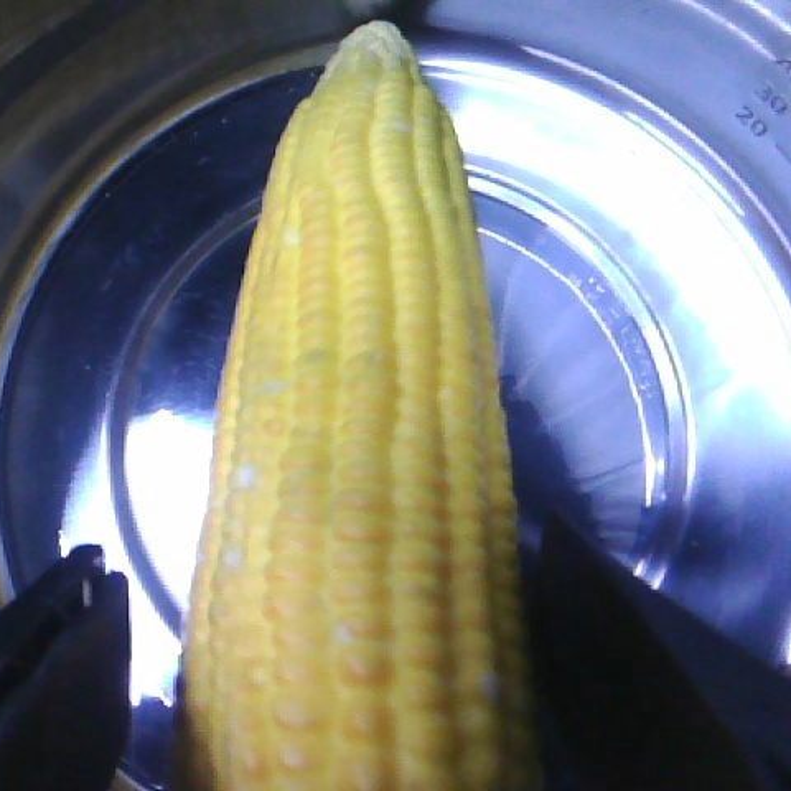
[request] How far are the fingers' ends from the corn?
A) 34 millimeters
B) 56 millimeters
[reply] A)
